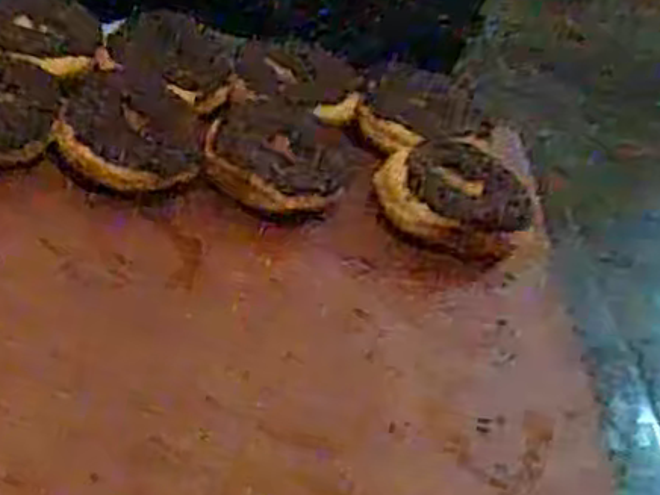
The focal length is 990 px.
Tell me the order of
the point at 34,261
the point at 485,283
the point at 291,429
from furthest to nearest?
the point at 485,283 > the point at 34,261 > the point at 291,429

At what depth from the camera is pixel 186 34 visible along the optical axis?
77.8 cm

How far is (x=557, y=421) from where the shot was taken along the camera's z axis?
2.025ft

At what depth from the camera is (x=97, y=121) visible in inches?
26.83

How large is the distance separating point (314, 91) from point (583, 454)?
0.325 m

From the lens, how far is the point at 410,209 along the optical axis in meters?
0.702

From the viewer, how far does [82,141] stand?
0.668 meters

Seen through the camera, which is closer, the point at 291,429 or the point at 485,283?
the point at 291,429

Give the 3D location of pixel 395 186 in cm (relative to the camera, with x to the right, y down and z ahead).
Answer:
(4.3, -4.1, 71.3)

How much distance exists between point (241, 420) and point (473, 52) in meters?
0.422

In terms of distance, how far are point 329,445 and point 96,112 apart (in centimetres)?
29.0

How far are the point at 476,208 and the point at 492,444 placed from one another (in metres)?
0.178

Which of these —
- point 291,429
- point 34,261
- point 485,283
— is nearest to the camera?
point 291,429

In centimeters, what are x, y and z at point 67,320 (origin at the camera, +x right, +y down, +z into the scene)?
(-16.0, 4.4, 59.8)

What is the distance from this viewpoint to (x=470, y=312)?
671 mm

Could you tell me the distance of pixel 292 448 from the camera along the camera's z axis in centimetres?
54.6

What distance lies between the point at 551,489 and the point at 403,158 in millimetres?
256

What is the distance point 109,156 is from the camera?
670 mm

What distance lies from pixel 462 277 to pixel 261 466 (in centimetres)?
22.1

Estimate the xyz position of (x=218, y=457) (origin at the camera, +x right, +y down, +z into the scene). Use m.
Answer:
(-0.057, 0.111, 0.522)

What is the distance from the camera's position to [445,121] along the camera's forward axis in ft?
2.624

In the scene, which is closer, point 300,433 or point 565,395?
point 300,433

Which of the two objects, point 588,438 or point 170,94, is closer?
point 588,438
